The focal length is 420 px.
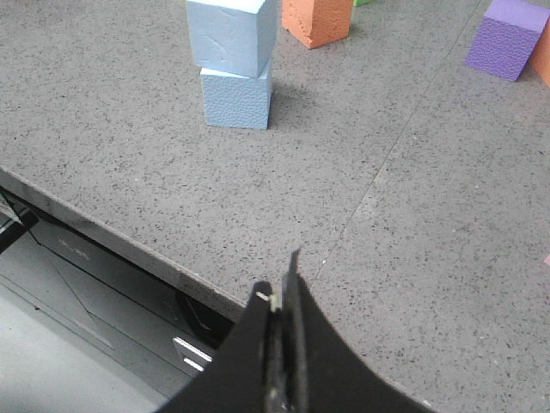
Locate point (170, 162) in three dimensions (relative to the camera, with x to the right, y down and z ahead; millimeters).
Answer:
(-93, -31, 385)

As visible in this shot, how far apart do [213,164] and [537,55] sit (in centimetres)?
39.5

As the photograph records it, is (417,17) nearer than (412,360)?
No

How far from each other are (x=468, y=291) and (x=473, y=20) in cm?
41.4

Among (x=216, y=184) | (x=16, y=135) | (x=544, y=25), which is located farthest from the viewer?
(x=544, y=25)

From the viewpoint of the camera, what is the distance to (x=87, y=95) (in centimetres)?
44.3

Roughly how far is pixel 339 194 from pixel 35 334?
1.077 meters

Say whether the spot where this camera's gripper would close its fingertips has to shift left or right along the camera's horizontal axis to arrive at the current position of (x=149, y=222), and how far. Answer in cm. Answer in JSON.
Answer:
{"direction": "left", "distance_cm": 10.2}

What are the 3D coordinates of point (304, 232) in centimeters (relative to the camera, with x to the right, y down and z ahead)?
(2.6, 2.9, 34.0)

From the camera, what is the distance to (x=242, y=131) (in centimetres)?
41.5

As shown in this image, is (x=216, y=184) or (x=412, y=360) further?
(x=216, y=184)

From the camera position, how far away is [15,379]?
1.047 meters

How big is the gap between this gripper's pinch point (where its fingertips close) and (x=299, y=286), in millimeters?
13

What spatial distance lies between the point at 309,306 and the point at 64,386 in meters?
1.156

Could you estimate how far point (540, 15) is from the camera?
0.456 metres

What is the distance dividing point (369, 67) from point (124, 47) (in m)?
0.287

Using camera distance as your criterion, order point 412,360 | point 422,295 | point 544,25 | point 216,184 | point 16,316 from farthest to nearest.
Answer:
point 16,316 > point 544,25 > point 216,184 > point 422,295 > point 412,360

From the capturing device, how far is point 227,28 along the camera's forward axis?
1.123ft

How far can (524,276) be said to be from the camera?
1.049 feet

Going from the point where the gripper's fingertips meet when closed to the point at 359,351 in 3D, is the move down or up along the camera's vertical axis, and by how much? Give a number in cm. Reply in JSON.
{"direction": "down", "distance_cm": 7.0}

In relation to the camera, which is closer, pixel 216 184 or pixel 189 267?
pixel 189 267

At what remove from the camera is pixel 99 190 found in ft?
1.186

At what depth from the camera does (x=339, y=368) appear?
0.237 ft

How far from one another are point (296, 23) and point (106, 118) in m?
0.250

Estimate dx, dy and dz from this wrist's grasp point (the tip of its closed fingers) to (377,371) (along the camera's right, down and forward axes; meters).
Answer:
(0.064, 0.080, 0.156)

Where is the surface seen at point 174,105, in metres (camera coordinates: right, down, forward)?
(-0.100, -0.094, 0.437)

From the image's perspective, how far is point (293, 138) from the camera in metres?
0.411
